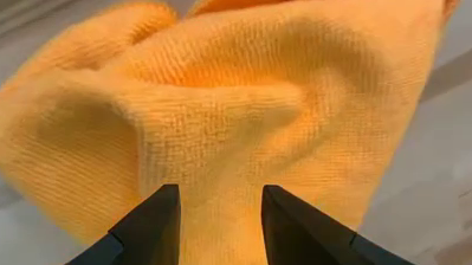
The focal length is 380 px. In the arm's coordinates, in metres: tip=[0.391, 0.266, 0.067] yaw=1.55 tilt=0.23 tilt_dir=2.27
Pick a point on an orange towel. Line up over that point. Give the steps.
Orange towel: pixel (231, 99)
Going straight down, the gripper lands at: (211, 184)
Gap right in the picture: about 0.004 m
Gap up in the picture: about 0.028 m
Picture right, in the arm's axes = (cos(yaw), sin(yaw)) = (cos(1.55), sin(1.55)) = (0.021, 1.000)
Picture up, in the arm's axes = (-sin(yaw), cos(yaw)) = (-1.000, 0.021)
Move = gap right * picture right + gap up * picture up = 0.004 * (0.021, 1.000) + 0.028 * (-1.000, 0.021) = (-0.028, 0.005) m
New position = tip + move = (0.391, 0.266) + (-0.028, 0.005) = (0.363, 0.271) m
Length of the move = sqrt((-0.028)^2 + 0.005^2) = 0.028 m
Lined up before the move (within 0.02 m)? 0.028 >= 0.02, so no
